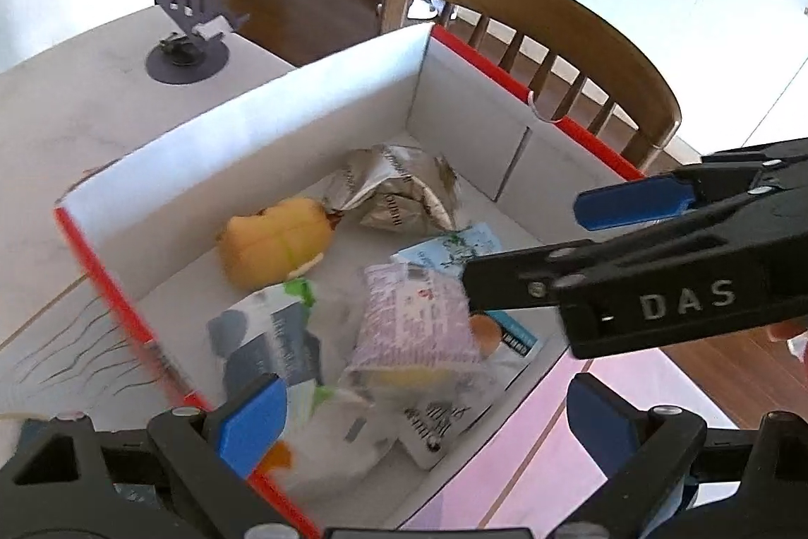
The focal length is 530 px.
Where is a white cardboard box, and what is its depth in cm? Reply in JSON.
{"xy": [144, 222], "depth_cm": 26.9}
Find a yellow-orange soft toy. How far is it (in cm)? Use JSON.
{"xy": [265, 248], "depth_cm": 29.7}
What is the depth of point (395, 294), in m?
0.274
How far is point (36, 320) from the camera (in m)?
0.277
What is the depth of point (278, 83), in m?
0.289
